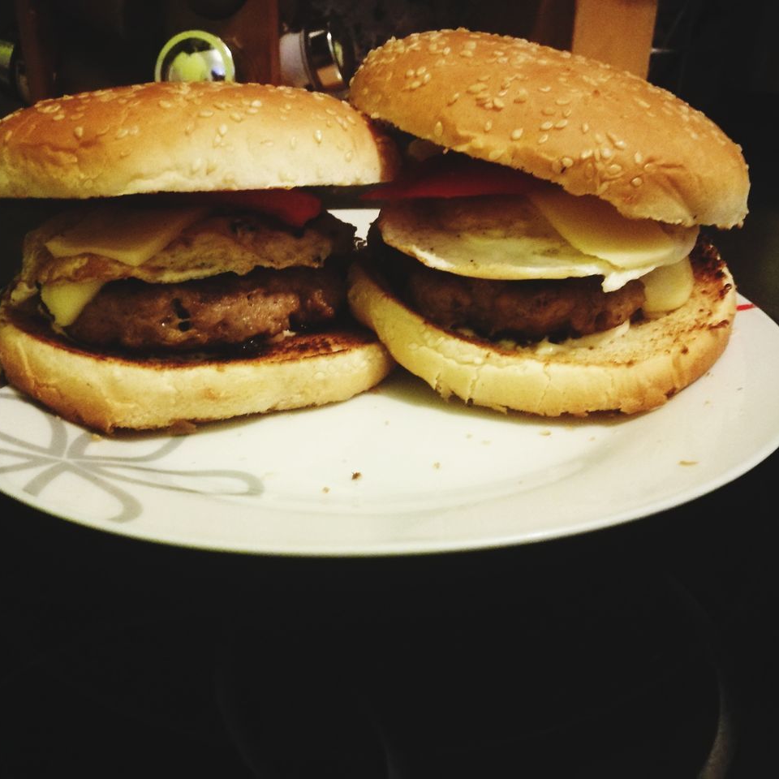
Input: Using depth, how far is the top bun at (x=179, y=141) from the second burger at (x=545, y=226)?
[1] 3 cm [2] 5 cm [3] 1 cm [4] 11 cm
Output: [4] 11 cm
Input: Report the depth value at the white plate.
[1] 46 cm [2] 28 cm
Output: [2] 28 cm
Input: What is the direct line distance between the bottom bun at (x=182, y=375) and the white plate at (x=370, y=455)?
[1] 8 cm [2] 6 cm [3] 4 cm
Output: [2] 6 cm
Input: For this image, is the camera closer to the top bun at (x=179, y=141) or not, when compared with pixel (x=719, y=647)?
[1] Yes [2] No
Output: [2] No
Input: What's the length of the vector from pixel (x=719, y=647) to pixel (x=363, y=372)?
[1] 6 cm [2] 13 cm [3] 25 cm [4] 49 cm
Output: [2] 13 cm
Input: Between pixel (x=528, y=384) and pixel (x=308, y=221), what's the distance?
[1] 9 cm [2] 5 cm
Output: [1] 9 cm
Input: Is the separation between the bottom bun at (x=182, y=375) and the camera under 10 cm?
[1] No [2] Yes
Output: [1] No
